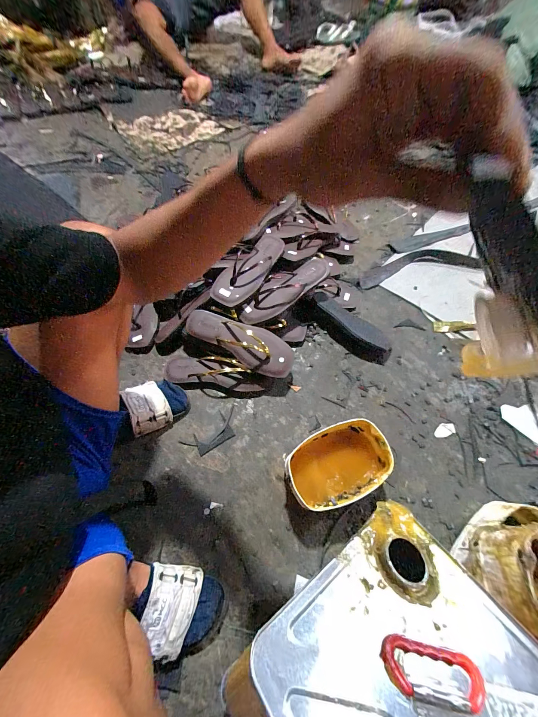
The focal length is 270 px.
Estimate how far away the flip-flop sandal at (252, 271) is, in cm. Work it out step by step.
Edge pixels: (218, 303), (281, 239)
Actual size ≈ 22.6 cm
Size in pixels = √((281 − 218)² + (303 − 239)²) = 90 px
Depth = focal length × actual size ÷ size in pixels = 270 × 22.6 ÷ 90 = 67.8 cm
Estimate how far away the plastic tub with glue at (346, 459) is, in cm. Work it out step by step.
Edge pixels: (291, 490), (387, 441)
Actual size ≈ 21.3 cm
Size in pixels = √((387 − 291)² + (490 − 441)²) = 108 px
Depth = focal length × actual size ÷ size in pixels = 270 × 21.3 ÷ 108 = 53.2 cm
